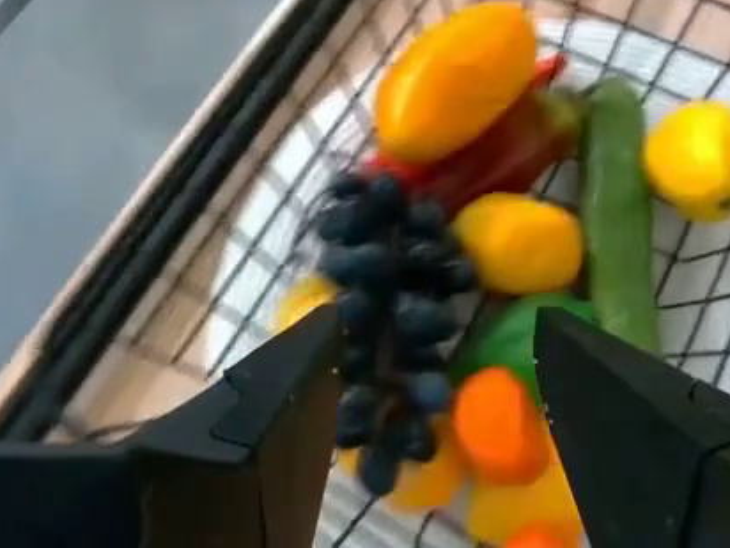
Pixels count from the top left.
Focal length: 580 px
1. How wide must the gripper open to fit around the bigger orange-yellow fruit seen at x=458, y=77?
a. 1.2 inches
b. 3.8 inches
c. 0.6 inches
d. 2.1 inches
d. 2.1 inches
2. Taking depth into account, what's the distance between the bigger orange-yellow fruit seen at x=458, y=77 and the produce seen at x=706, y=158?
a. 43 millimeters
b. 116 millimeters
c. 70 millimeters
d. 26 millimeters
b. 116 millimeters
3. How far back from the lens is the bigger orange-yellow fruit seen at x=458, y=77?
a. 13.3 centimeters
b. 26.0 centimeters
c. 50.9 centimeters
b. 26.0 centimeters
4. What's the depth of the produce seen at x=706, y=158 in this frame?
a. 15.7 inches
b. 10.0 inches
b. 10.0 inches
